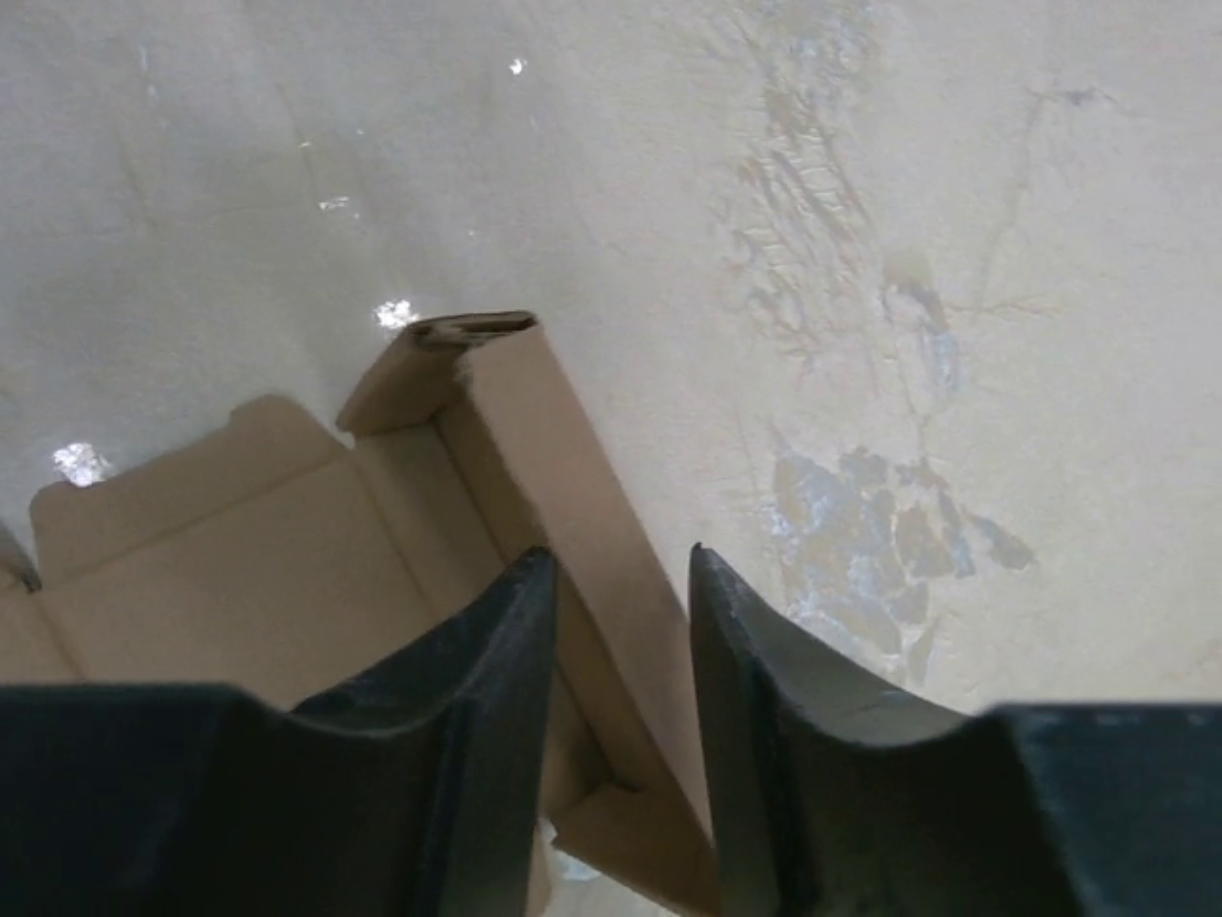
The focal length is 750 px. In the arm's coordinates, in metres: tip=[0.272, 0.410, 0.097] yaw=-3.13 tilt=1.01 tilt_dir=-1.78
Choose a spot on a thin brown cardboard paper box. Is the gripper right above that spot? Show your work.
Thin brown cardboard paper box: pixel (270, 558)
Where the gripper would land: (619, 560)
Error right in the picture ≈ -0.073 m
Error up in the picture ≈ -0.001 m
Picture right, in the arm's axes = (cos(yaw), sin(yaw)) = (cos(-3.13), sin(-3.13)) = (-1.000, -0.012)
Picture up, in the arm's axes = (-sin(yaw), cos(yaw)) = (0.012, -1.000)
Move = error right · picture right + error up · picture up = -0.073 · (-1.000, -0.012) + (-0.001) · (0.012, -1.000) = (0.073, 0.002) m
New position = tip + move = (0.272, 0.410) + (0.073, 0.002) = (0.345, 0.412) m
Distance to move = √(0.073² + 0.002²) = 0.073 m
Lined up (within 0.02 m)? 0.073 ≥ 0.02, so no
